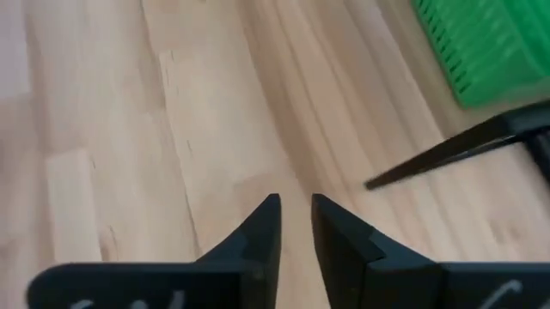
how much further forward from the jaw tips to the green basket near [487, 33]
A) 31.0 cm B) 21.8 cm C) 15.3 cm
B
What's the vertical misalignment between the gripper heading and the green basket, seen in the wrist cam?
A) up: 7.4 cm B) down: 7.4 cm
A
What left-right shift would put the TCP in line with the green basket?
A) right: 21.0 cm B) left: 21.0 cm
A
